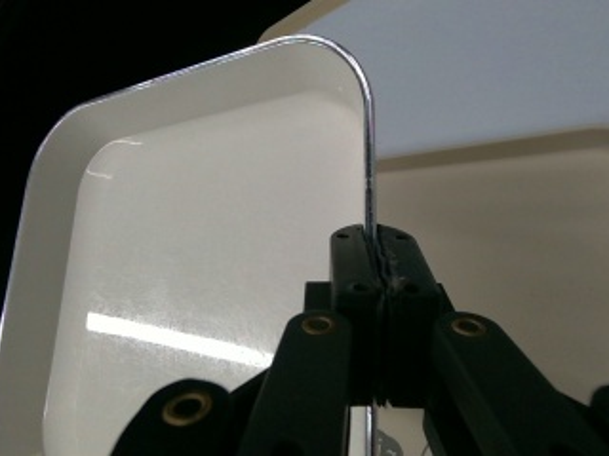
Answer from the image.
Of the tray at (535, 266) and the spot at pixel (122, 145), which is a longer way from the camera?
Checking the tray at (535, 266) against the spot at pixel (122, 145), the farther from the camera turns out to be the spot at pixel (122, 145).
Tell me if the spot at pixel (373, 52) is nearer to the camera than 80 centimeters. True or false?
True.
Tell me the distance between the camera and the spot at pixel (206, 232). Use centimeters.
The spot at pixel (206, 232) appears at a camera distance of 19.7 centimeters.
